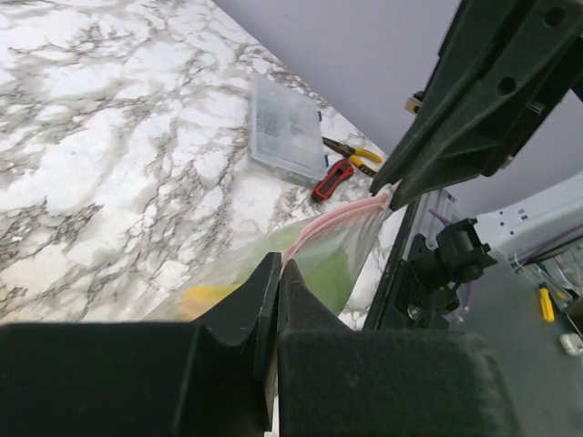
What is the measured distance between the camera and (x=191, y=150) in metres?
0.543

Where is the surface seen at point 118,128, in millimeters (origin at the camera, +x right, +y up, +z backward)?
(-245, 132, -496)

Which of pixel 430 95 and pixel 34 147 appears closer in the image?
pixel 430 95

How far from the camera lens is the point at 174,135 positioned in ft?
1.771

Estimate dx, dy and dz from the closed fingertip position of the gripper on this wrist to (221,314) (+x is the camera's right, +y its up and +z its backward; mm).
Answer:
(-11, -3, 64)

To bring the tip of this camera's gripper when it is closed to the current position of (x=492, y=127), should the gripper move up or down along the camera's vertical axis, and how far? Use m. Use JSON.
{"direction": "up", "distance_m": 0.074}

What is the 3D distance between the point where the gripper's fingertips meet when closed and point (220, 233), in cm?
35.6

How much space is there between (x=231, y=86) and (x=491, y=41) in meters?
0.568

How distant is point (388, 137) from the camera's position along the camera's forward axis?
842mm

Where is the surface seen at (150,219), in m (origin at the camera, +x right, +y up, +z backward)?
(-0.181, 0.004, -0.450)

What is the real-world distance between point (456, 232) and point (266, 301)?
53.8cm

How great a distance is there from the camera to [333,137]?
759 mm

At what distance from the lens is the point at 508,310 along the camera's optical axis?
2.449 feet

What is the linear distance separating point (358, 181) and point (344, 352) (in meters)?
0.705

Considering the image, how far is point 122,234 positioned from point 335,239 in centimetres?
32.8

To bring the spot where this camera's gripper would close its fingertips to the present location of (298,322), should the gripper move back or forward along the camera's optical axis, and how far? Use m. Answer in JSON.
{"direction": "back", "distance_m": 0.069}

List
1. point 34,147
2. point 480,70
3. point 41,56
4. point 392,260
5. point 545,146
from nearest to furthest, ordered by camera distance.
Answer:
point 480,70 < point 34,147 < point 41,56 < point 392,260 < point 545,146

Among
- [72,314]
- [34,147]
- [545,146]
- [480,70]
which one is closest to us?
[480,70]

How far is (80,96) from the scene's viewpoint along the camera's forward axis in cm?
49.1

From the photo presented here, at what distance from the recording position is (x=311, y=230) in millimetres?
165

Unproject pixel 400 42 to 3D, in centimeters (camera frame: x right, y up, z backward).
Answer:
(21.5, 36.6, -71.6)

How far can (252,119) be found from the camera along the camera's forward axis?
1.960ft

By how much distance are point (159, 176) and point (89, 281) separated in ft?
0.570

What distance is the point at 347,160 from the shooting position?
28.33 inches

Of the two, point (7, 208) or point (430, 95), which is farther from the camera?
point (7, 208)

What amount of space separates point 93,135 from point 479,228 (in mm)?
570

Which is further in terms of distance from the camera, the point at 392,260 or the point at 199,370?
the point at 392,260
